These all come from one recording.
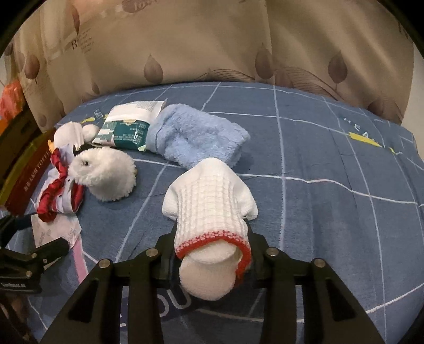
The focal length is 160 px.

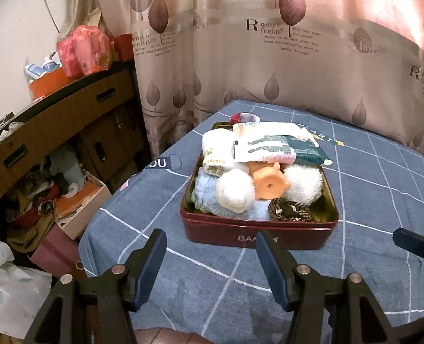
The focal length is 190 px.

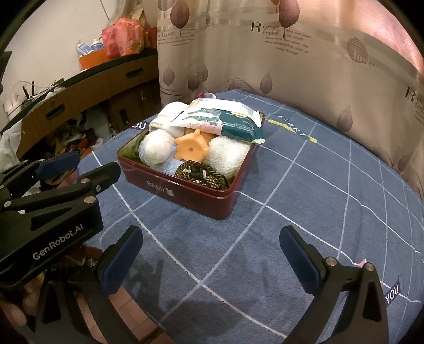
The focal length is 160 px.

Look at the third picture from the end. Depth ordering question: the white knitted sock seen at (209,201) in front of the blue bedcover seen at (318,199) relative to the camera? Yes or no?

Yes

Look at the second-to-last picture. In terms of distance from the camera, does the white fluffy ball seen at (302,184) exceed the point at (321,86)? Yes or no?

No

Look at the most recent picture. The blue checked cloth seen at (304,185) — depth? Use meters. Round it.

0.23 m

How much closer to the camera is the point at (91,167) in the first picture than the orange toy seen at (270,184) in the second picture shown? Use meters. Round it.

0.11 m

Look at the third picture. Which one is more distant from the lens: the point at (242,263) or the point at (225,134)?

The point at (225,134)

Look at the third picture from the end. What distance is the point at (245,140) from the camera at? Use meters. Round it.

0.13 m

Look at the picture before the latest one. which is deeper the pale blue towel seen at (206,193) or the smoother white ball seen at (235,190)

The pale blue towel

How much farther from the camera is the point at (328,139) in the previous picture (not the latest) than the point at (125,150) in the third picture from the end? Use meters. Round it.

0.19 m

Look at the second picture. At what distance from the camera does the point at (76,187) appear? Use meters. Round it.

0.71 m

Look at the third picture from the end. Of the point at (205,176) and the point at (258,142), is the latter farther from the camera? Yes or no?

Yes

